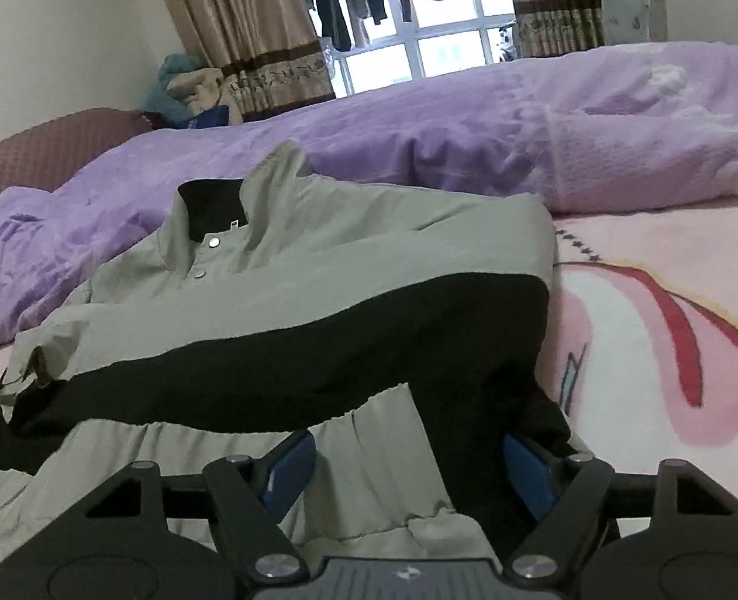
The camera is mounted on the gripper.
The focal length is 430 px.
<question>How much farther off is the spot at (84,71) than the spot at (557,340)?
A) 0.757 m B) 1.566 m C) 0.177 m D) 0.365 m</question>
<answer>B) 1.566 m</answer>
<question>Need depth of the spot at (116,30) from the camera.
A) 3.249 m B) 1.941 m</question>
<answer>B) 1.941 m</answer>
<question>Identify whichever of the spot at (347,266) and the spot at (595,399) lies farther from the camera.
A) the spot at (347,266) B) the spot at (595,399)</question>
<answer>A) the spot at (347,266)</answer>
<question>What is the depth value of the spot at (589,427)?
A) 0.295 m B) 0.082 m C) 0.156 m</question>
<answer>C) 0.156 m</answer>
